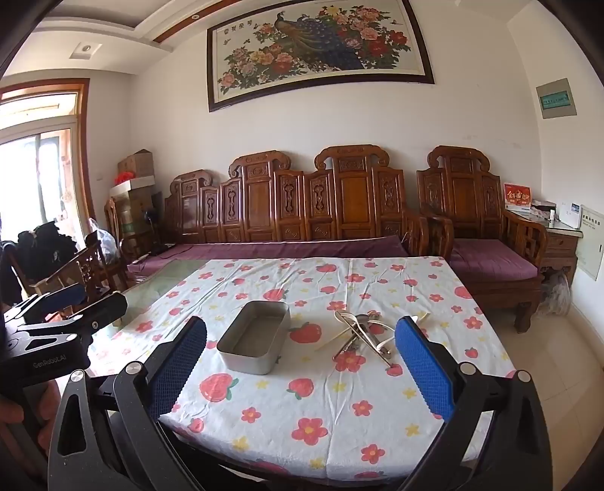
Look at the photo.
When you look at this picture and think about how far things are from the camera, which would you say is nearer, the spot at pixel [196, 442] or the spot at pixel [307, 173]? The spot at pixel [196, 442].
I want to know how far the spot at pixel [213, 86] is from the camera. 5.0 feet.
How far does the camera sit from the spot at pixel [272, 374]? 1.4 feet.
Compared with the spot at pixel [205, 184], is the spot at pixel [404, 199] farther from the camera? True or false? False.
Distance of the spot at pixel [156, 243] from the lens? 6.1 feet.
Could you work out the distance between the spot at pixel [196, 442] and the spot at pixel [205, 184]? 6.3 feet.
